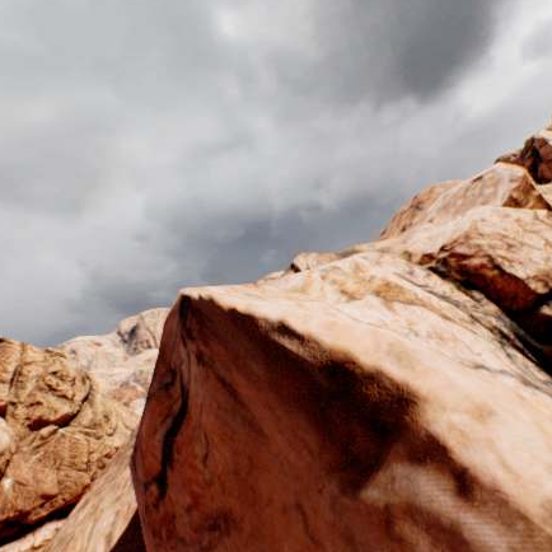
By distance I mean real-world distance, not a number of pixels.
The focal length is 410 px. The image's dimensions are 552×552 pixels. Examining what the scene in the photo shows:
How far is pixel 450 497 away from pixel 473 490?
0.19 meters

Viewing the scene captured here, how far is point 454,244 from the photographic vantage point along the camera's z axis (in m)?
15.7

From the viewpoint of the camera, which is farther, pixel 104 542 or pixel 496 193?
pixel 496 193

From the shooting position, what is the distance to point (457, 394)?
128 inches

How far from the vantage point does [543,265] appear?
14056 millimetres

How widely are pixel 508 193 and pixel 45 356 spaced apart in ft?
206

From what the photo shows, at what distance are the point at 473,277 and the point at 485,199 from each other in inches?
256

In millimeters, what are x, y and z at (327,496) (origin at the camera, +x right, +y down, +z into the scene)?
(504, 2121, 3736)

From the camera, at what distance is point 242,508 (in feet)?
15.5

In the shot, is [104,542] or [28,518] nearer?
[104,542]

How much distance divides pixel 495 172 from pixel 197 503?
20.7 m

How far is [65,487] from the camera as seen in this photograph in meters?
53.2

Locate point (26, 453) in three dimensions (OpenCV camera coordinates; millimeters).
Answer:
(-30938, 22512, 53485)

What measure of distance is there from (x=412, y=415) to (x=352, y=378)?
0.62m

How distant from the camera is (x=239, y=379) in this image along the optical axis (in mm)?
4768

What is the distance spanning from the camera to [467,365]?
8913 mm

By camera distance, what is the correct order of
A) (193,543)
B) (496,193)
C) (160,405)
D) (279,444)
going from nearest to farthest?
(279,444) → (193,543) → (160,405) → (496,193)

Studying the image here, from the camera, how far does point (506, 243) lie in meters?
14.8

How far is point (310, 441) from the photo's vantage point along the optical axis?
3.97 m

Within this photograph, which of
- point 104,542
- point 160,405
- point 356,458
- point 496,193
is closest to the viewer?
point 356,458

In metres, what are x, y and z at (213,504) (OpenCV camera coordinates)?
(-0.82, 3.07, 5.38)

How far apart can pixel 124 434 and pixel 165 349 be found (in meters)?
62.7

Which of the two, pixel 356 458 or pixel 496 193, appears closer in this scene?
pixel 356 458
